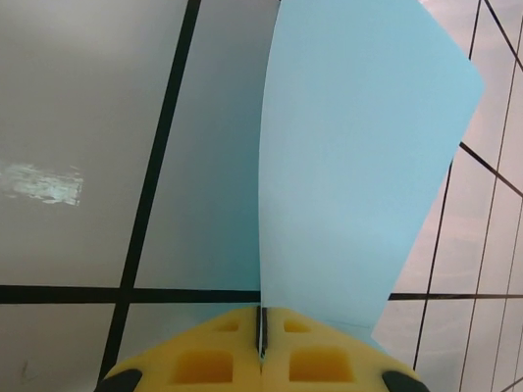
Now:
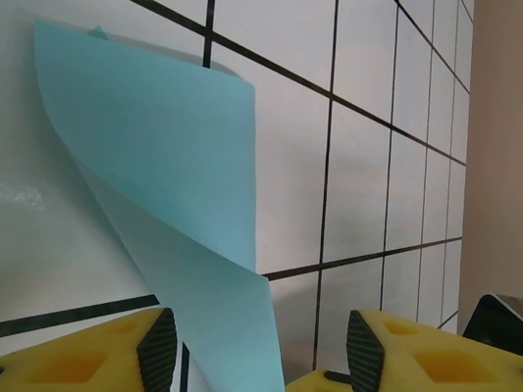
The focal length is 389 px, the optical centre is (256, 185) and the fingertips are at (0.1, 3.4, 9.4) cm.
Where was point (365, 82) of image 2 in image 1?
[480, 128]
